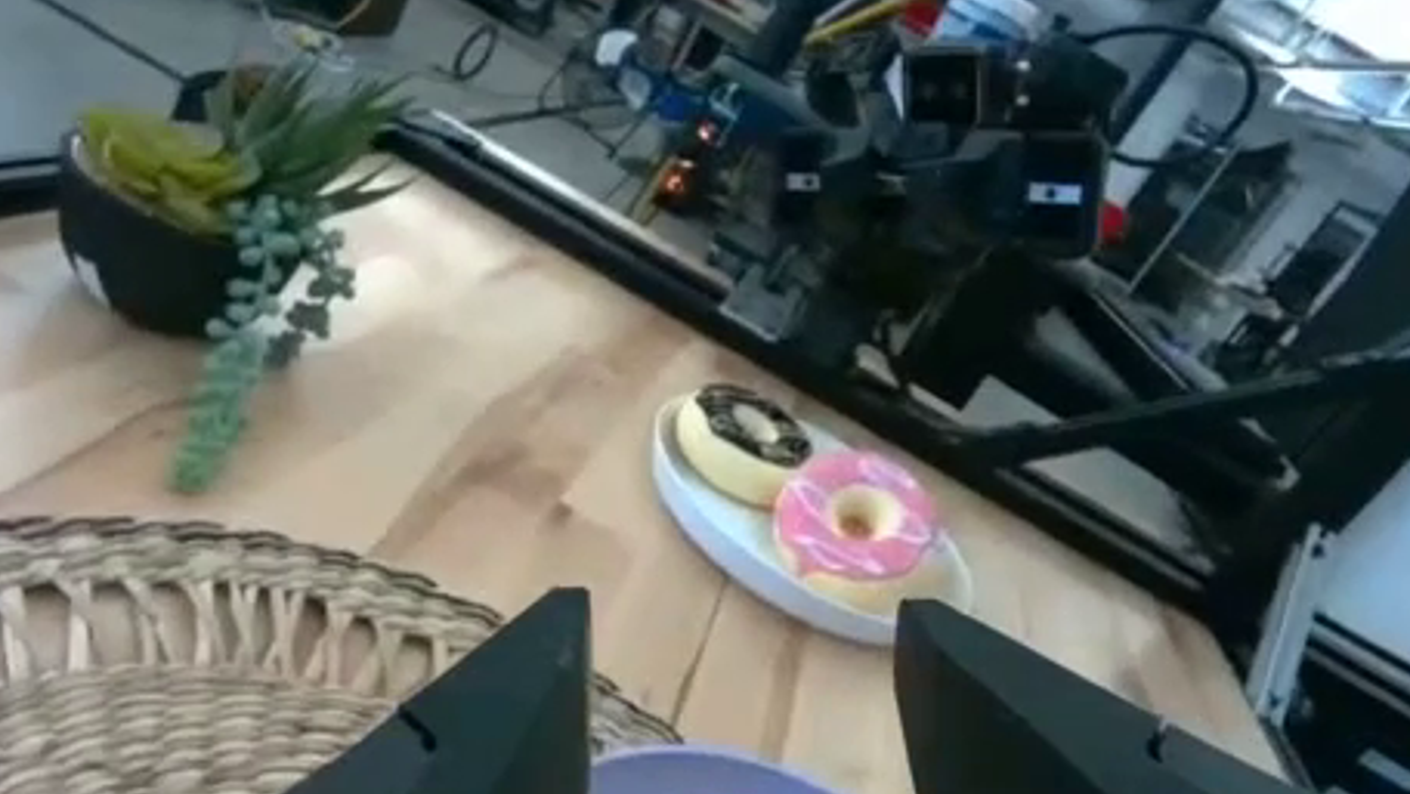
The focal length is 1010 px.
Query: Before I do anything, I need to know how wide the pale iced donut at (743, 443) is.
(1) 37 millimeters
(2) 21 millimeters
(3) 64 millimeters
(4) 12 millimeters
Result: 3
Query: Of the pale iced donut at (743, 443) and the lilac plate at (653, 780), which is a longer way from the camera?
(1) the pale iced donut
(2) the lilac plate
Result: 1
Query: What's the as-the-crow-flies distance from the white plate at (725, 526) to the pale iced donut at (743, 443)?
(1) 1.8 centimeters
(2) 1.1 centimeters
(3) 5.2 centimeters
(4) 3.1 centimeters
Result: 3
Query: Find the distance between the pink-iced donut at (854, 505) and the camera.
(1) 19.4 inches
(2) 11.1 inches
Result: 1
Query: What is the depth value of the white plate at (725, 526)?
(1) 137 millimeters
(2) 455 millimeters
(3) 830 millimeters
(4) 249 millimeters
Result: 2
